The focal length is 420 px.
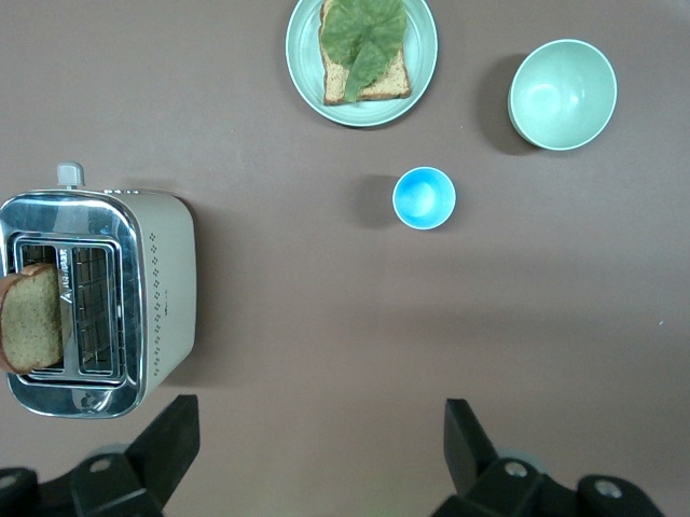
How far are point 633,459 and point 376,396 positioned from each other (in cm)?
42.6

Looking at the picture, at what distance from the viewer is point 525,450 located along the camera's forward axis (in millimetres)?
659

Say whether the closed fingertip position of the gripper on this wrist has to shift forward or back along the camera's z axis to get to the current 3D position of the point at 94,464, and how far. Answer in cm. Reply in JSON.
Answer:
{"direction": "back", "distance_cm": 6.0}

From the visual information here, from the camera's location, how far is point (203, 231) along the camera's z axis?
60.3 cm

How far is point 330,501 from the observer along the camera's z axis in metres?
0.672

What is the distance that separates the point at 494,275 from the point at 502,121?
0.718 feet

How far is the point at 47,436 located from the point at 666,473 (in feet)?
3.230

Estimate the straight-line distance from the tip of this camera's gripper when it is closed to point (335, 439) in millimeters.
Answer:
537

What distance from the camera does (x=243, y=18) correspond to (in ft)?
1.831

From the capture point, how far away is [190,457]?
145 millimetres

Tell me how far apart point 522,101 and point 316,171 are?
295 millimetres

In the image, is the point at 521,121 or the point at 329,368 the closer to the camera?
the point at 521,121

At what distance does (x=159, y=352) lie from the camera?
48.6 centimetres

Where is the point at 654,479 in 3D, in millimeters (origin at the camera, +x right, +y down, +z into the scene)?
(493, 349, 668)

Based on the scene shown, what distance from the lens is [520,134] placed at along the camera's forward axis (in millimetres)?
550

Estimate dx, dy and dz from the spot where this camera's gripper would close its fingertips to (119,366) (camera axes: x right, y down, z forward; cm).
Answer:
(-23.8, 5.0, 28.5)

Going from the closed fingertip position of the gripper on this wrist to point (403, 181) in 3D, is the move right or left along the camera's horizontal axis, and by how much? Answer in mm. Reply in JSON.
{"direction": "right", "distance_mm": 84}

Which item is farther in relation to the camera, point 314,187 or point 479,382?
point 479,382

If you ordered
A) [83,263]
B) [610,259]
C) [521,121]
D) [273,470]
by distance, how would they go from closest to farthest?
1. [83,263]
2. [521,121]
3. [610,259]
4. [273,470]

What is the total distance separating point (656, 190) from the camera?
0.595 meters

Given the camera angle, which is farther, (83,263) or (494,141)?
(494,141)

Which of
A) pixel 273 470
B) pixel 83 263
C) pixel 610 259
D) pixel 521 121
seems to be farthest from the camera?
pixel 273 470

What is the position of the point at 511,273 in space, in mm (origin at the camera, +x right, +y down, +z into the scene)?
(240, 15, 614)

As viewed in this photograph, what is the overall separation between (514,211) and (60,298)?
0.577 m

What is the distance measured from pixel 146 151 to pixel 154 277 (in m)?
0.225

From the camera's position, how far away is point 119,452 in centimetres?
11.3

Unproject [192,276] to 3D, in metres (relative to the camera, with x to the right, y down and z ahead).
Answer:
(-0.216, 0.018, 0.578)
